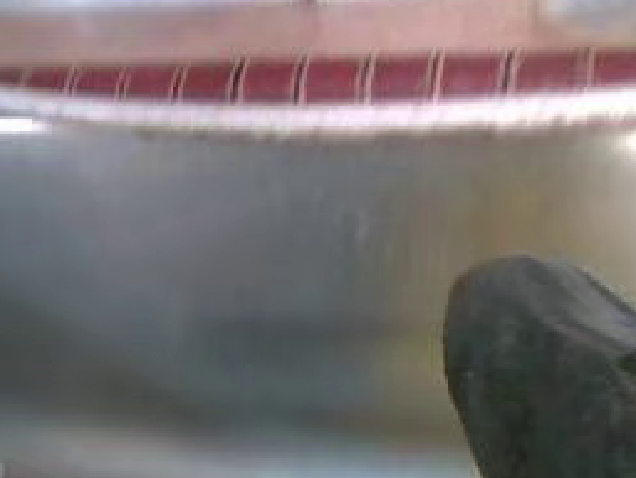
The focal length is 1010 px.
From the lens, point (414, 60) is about 0.29 meters away.
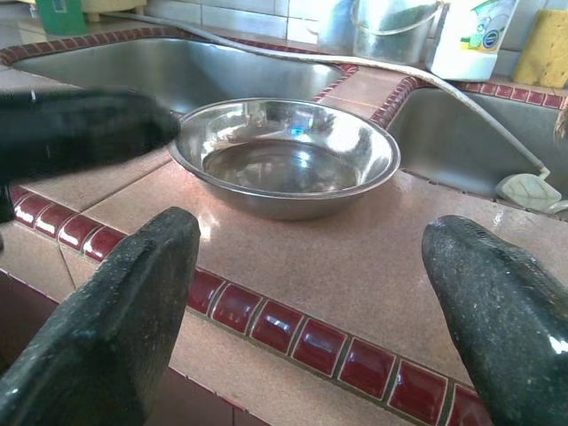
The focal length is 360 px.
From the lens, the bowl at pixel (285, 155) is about 0.27 meters away.
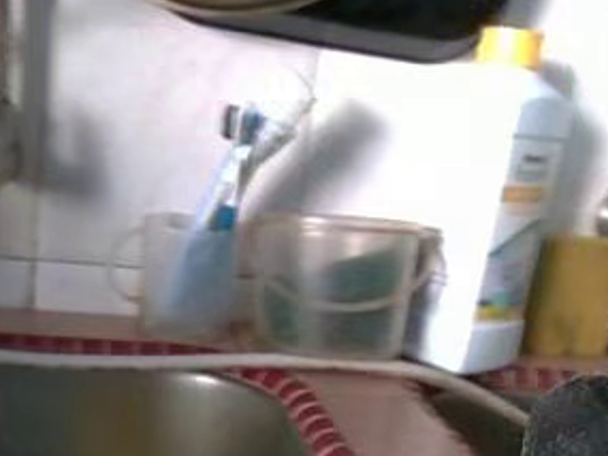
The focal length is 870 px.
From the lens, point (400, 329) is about 0.57 meters away.
